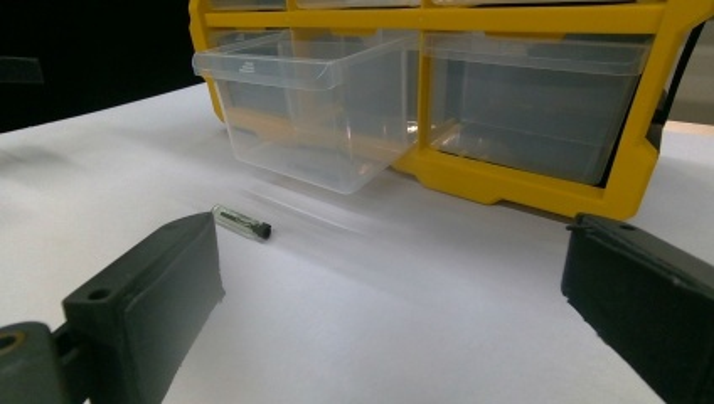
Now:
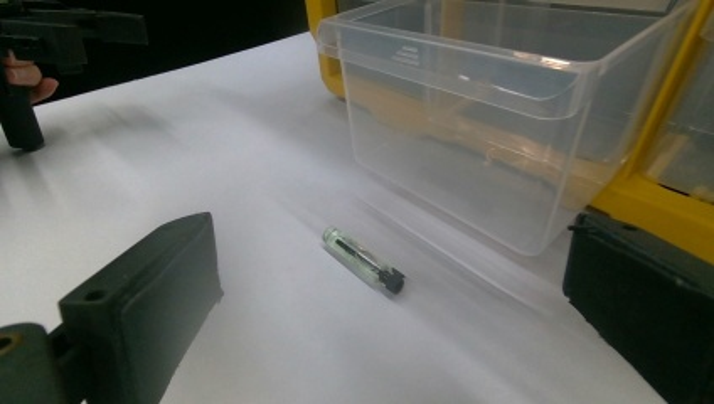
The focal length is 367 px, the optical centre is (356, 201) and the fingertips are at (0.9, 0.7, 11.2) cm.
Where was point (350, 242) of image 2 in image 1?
[231, 212]
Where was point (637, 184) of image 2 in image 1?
[427, 153]
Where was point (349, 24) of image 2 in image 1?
[213, 53]
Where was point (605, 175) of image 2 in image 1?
[400, 147]
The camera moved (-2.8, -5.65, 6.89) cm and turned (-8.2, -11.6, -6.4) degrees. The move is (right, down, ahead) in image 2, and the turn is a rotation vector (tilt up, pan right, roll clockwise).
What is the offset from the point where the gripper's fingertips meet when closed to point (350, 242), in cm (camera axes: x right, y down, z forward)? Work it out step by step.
Same point in image 1: (231, 212)
Lens distortion: small
With the camera's turn undone = (231, 212) rotated by (8.2, 11.6, 6.4) degrees = (311, 150)
Disparity in y = 150 - 242 = -92 px
Pixels from centre = 150 - 201 = -51 px
Depth = (focal length * move down - pixels from centre * move ahead) / disparity = (367 * (-5.65) - (-51) * 6.89) / (-92) = (-2073.55 - (-351.39)) / (-92) = -1722.16 / (-92) = 18.7 cm
Right of the camera = (x - centre x) * depth / focal length = (350 - 356) * 18.7 / 367 = -0.3 cm
Down from the camera = (y - centre y) * depth / focal length = (242 - 201) * 18.7 / 367 = 2.1 cm
From the fingertips = (right, down, depth) - fingertips = (-0.3, 2.1, 18.7) - (0.9, 0.7, 11.2) = (-1.2, 1.4, 7.5) cm
Between the fingers? no
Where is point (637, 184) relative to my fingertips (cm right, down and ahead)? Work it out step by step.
Same point in image 1: (427, 153)
Lens distortion: small
With the camera's turn undone = (427, 153) rotated by (8.2, 11.6, 6.4) degrees = (520, 107)
Disparity in x = 520 - 637 = -117 px
Pixels from centre = 520 - 356 = 164 px
Depth = (focal length * move right - pixels from centre * move ahead) / disparity = (367 * (-2.8) - 164 * 6.89) / (-117) = (-1027.6 - 1129.96) / (-117) = -2157.56 / (-117) = 18.4 cm
Right of the camera = (x - centre x) * depth / focal length = (637 - 356) * 18.4 / 367 = 14.1 cm
Down from the camera = (y - centre y) * depth / focal length = (184 - 201) * 18.4 / 367 = -0.9 cm
From the fingertips = (right, down, depth) - fingertips = (14.1, -0.9, 18.4) - (0.9, 0.7, 11.2) = (13.2, -1.6, 7.2) cm
Between the fingers? no
